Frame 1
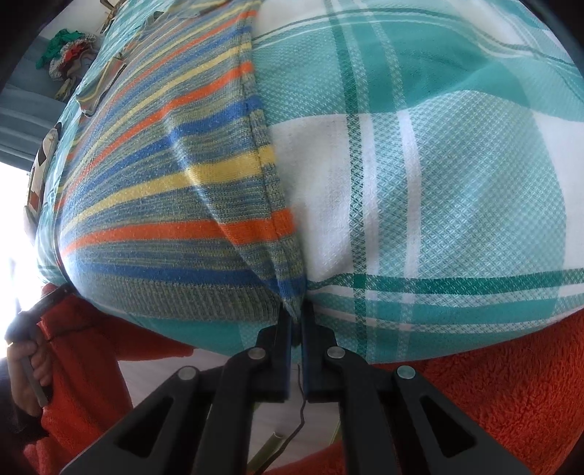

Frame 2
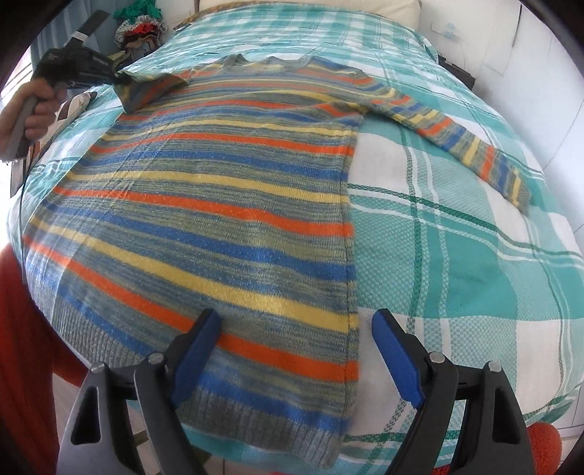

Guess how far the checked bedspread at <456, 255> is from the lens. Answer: It's about 5.2 inches away.
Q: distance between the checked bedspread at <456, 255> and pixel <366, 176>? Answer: approx 3.6 inches
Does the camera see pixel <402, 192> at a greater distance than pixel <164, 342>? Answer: Yes
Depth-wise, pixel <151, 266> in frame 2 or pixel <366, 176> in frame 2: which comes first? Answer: That's pixel <151, 266> in frame 2.
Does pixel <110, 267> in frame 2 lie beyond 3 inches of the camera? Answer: Yes
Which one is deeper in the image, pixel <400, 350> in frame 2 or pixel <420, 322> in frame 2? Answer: I think pixel <420, 322> in frame 2.
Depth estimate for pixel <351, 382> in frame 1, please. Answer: The camera is 2.4 inches from pixel <351, 382> in frame 1.
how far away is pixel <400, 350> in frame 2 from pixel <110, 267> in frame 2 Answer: Around 6.8 inches.
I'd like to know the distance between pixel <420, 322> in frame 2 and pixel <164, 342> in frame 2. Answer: My estimate is 5.6 inches.
